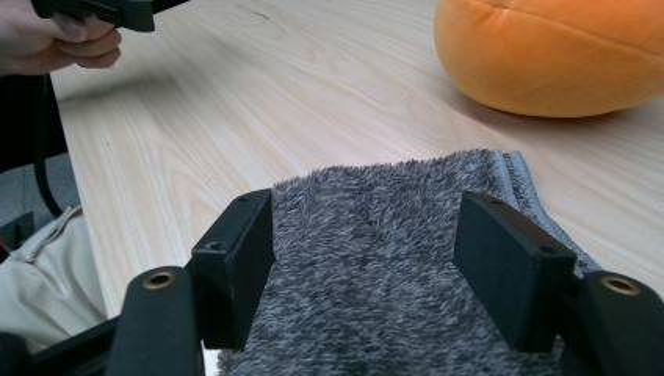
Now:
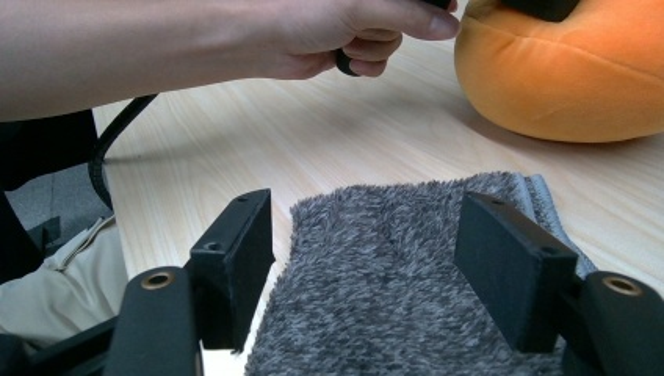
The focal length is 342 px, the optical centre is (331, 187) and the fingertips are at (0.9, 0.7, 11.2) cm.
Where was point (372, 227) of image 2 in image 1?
[349, 208]
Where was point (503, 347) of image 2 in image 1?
[482, 323]
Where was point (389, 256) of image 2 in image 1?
[367, 237]
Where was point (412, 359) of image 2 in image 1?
[390, 340]
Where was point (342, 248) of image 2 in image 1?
[317, 230]
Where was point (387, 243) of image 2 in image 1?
[365, 224]
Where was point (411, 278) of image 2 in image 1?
[389, 259]
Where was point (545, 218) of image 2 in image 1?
[524, 194]
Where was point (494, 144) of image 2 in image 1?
[472, 122]
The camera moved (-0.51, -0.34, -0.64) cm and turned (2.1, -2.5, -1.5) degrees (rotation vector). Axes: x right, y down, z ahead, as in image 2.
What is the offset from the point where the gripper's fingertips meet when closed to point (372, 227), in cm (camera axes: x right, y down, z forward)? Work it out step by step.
Same point in image 1: (349, 208)
Lens distortion: small
Corrected for the turn = (349, 208) rotated by (-2.1, 2.5, 1.5) degrees = (363, 221)
Disparity in x = 363 - 372 = -9 px, too small to triangulate
Depth ≈ 18.3 cm
Right of the camera = (x - centre x) · depth / focal length = (372 - 331) · 18.3 / 342 = 2.2 cm
Down from the camera = (y - centre y) · depth / focal length = (227 - 187) · 18.3 / 342 = 2.1 cm
From the fingertips = (right, down, depth) - fingertips = (2.2, 2.1, 18.3) - (0.9, 0.7, 11.2) = (1.3, 1.4, 7.1) cm
Is that point where the fingertips would close? no
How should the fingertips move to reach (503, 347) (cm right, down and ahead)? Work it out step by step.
Same point in image 1: (482, 323)
Lens distortion: small
Corrected for the turn = (482, 323) rotated by (-2.1, 2.5, 1.5) degrees = (499, 345)
Disparity in x = 499 - 503 = -4 px, too small to triangulate
Depth ≈ 13.2 cm
Right of the camera = (x - centre x) · depth / focal length = (503 - 331) · 13.2 / 342 = 6.6 cm
Down from the camera = (y - centre y) · depth / focal length = (347 - 187) · 13.2 / 342 = 6.2 cm
From the fingertips = (right, down, depth) - fingertips = (6.6, 6.2, 13.2) - (0.9, 0.7, 11.2) = (5.7, 5.5, 2.0) cm
Is that point where the fingertips would close? no
